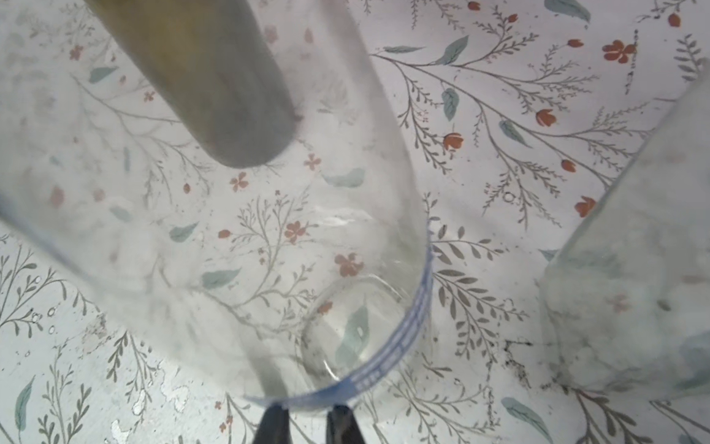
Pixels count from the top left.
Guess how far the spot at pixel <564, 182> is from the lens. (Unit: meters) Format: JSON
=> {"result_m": 0.242}
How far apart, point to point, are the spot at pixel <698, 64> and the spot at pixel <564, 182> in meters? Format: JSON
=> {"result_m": 0.104}
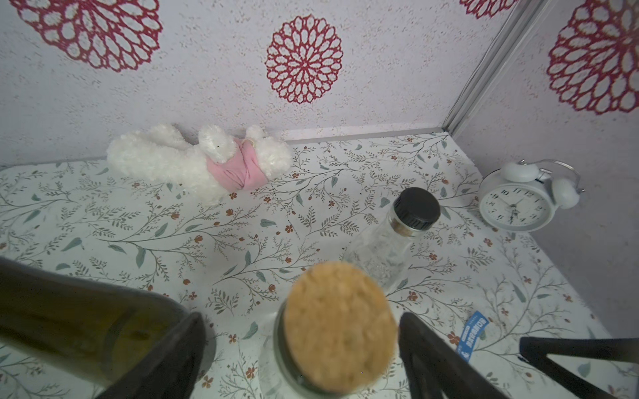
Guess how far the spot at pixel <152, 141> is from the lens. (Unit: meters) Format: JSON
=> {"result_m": 0.446}
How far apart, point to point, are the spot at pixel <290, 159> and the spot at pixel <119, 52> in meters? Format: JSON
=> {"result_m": 0.352}
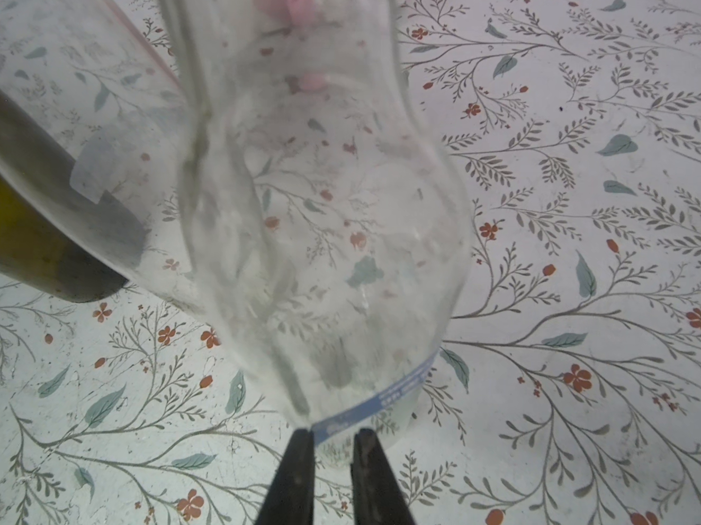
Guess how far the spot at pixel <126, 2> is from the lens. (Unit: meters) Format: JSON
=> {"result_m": 0.414}
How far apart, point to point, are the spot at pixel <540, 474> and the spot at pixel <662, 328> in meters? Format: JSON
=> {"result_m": 0.124}
